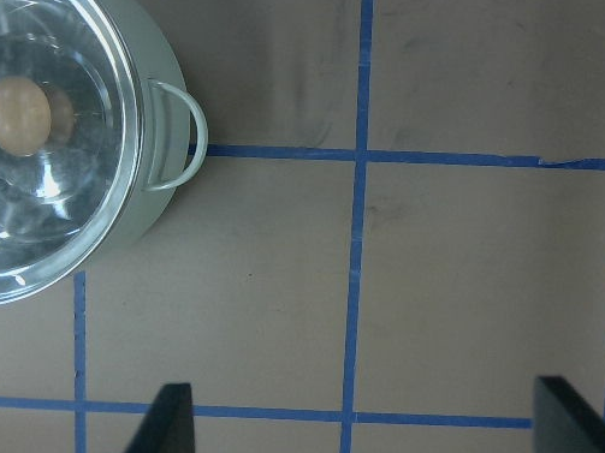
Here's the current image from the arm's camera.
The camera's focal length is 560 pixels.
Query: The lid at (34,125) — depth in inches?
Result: 15.8 inches
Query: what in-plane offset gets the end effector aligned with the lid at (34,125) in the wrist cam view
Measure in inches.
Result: left by 8.5 inches, then up by 3.1 inches
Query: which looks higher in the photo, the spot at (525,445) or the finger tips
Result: the finger tips
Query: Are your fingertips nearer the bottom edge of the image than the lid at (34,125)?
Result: yes
